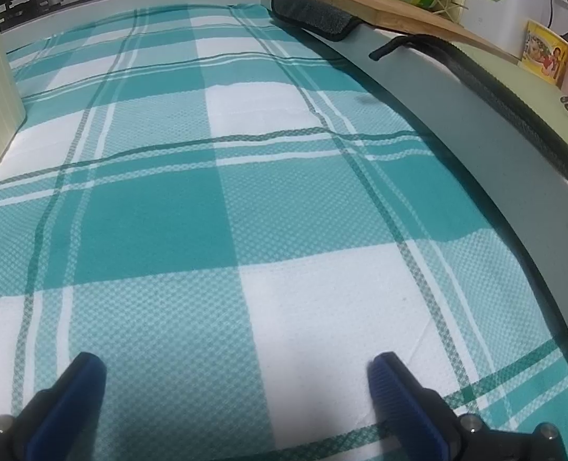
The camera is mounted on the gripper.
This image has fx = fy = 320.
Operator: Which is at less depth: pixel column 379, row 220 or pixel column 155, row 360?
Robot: Pixel column 155, row 360 is closest.
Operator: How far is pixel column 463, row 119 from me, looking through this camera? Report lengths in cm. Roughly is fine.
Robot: I'd estimate 18 cm.
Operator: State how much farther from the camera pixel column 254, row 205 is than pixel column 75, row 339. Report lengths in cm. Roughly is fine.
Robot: 6 cm more distance.
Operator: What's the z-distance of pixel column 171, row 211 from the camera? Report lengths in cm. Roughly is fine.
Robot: I'd say 15 cm.
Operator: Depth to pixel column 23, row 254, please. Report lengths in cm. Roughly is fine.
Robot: It's 12 cm away.
